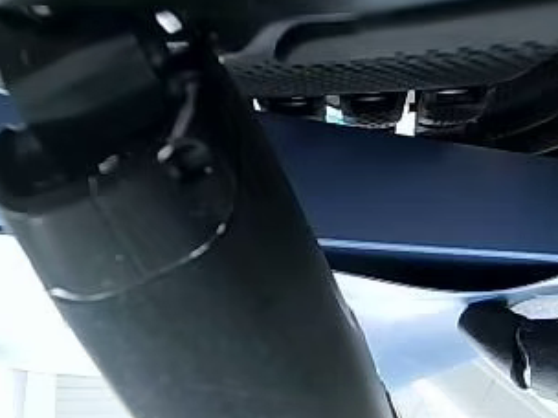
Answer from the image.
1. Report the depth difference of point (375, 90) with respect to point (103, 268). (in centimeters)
2.6
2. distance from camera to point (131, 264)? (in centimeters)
6.7
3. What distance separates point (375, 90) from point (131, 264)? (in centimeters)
5.0
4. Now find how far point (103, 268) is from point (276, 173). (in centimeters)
2.5
